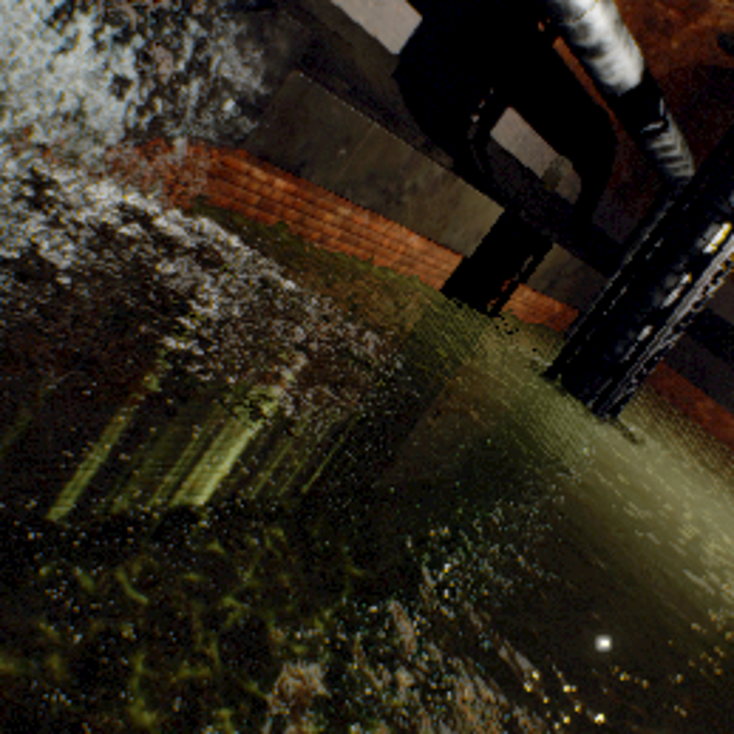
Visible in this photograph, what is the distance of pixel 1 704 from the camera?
6.97 meters

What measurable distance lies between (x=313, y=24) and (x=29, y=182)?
4.42 meters

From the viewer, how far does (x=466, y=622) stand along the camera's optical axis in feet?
42.9

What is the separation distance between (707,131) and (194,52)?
16.1m

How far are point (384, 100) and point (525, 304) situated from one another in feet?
13.1

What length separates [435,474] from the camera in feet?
47.9

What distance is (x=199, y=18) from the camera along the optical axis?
553cm

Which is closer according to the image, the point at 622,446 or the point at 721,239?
the point at 721,239

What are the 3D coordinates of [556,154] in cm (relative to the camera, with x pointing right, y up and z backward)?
(339, 378, -1555)

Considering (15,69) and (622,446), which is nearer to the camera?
(15,69)

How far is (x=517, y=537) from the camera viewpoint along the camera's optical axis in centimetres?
1069

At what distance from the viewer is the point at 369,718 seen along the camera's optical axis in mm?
9806

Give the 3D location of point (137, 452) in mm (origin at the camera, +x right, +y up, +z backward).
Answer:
(-1966, -717, -8315)

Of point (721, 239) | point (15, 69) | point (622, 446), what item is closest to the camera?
point (15, 69)

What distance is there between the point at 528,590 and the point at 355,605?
17.1ft

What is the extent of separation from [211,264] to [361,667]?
5.39 meters

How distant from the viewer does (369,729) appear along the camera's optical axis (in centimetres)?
963

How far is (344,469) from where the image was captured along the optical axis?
11.8m

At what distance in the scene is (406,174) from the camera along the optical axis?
8249 millimetres

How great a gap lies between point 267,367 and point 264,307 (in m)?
0.87

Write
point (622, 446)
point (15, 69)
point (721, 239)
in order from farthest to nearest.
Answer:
point (622, 446), point (721, 239), point (15, 69)

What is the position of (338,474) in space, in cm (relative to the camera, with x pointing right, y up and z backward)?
(-31, -134, -1183)
